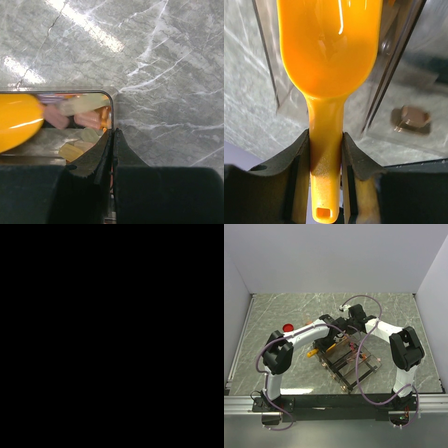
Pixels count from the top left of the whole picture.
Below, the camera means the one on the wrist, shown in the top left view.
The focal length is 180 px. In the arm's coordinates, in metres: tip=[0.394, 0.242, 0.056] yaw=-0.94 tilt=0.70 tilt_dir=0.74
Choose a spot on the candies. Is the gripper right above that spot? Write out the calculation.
Candies: at (87, 118)
Going straight down, the gripper lands at: (119, 121)
Gap right in the picture: about -0.030 m
Gap up in the picture: about 0.005 m
Picture right, in the arm's axes = (cos(yaw), sin(yaw)) = (cos(-0.94), sin(-0.94)) = (0.590, -0.808)
Picture up, in the arm's axes = (-sin(yaw), cos(yaw)) = (0.808, 0.590)
Move = gap right * picture right + gap up * picture up = -0.030 * (0.590, -0.808) + 0.005 * (0.808, 0.590) = (-0.014, 0.027) m
Target = tip + move = (0.394, 0.242) + (-0.014, 0.027) = (0.380, 0.269) m
Distance to move = sqrt((-0.014)^2 + 0.027^2) = 0.030 m
Lined up (within 0.02 m)? 0.030 >= 0.02, so no
